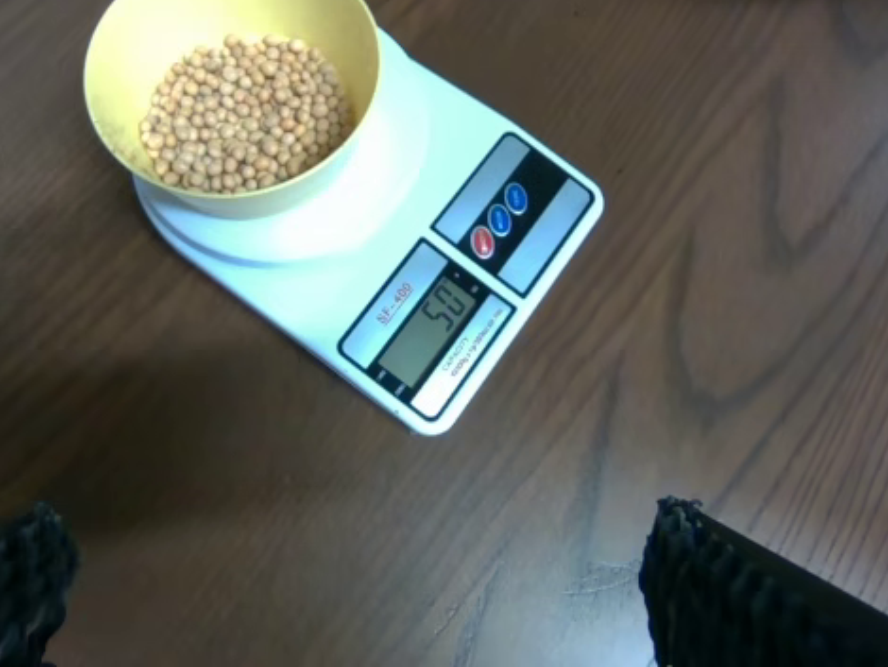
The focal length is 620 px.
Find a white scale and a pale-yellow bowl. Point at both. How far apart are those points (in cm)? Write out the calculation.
White scale: pixel (403, 271), depth ≈ 28.2 cm
Pale-yellow bowl: pixel (163, 21), depth ≈ 27.1 cm
Offset in the image plane ≈ 15.4 cm
Depth offset = 28.2 - 27.1 = 1.1 cm
Total distance = √(offset in the image plane² + depth offset²) = √(15.4² + 1.1²) = 15.4 cm
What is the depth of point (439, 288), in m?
0.283
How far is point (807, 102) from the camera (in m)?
0.334
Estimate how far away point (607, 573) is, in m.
0.263
